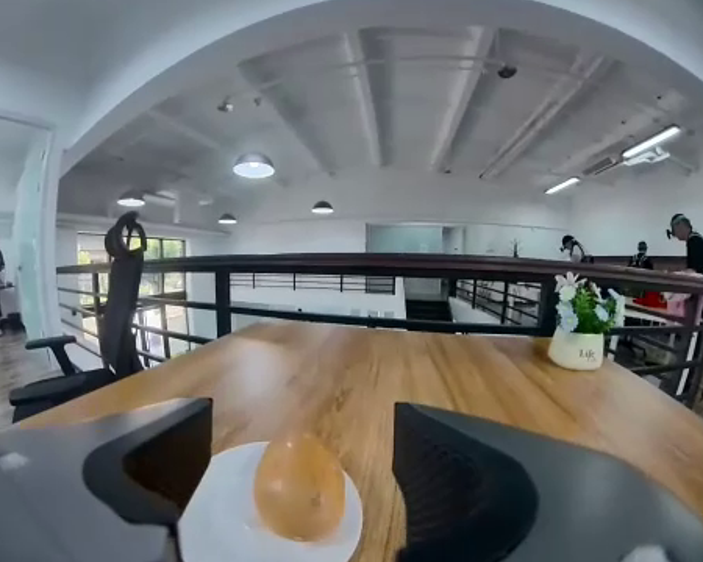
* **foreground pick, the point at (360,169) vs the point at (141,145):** the point at (141,145)
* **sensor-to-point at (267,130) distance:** 3.79 meters
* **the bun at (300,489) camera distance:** 0.13 meters
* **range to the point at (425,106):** 3.62 meters
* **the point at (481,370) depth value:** 0.45 meters
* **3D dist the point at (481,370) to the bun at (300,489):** 0.44 meters
